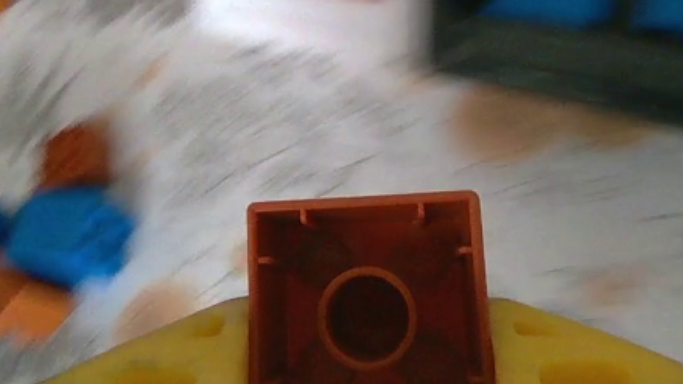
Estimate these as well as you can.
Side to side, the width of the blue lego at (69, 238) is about 2.0 inches.
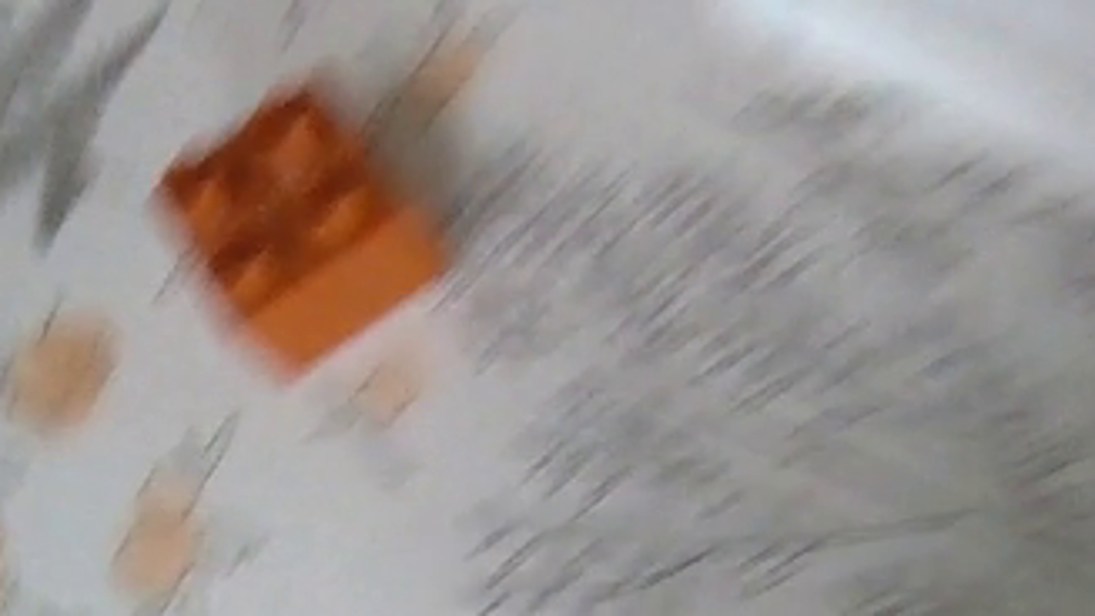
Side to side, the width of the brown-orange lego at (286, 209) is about 1.1 inches.
